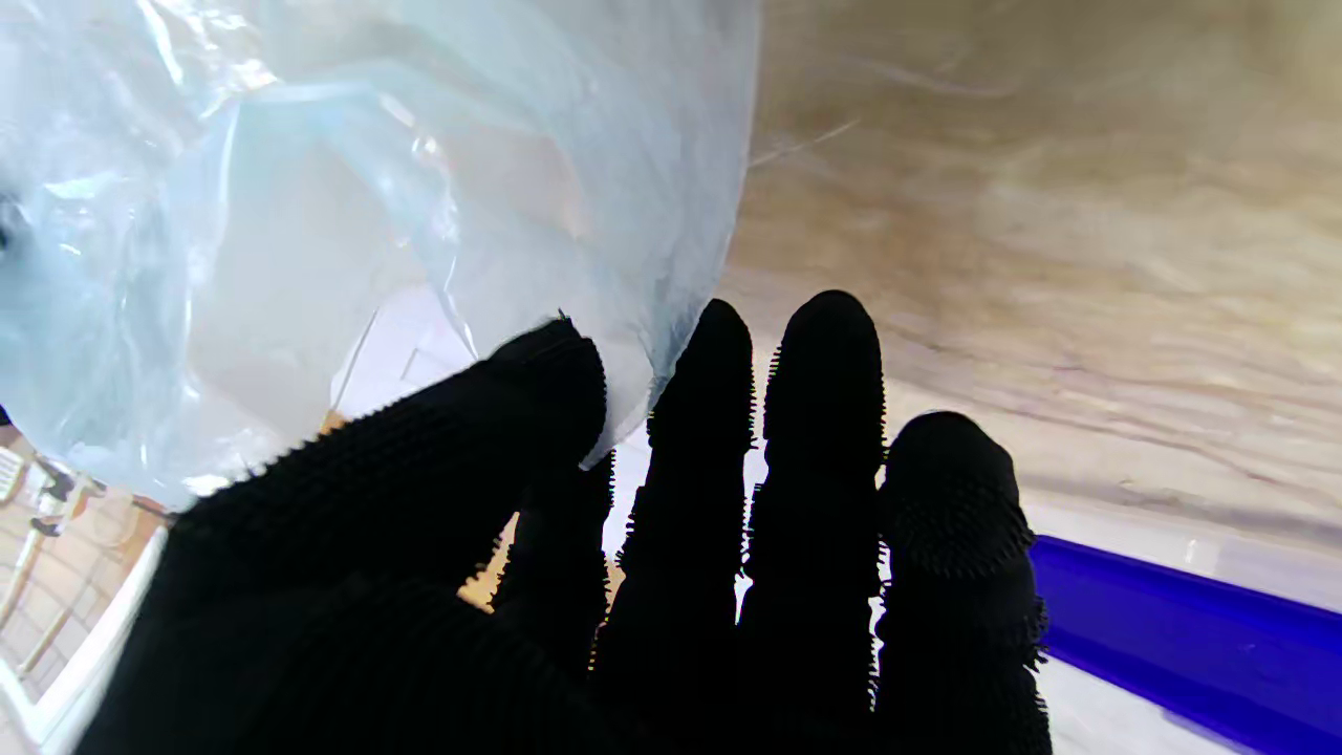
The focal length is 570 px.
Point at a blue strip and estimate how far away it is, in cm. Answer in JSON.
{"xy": [1223, 651], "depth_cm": 12.1}
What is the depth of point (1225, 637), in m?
0.12
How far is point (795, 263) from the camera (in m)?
0.12
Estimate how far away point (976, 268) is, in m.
0.09
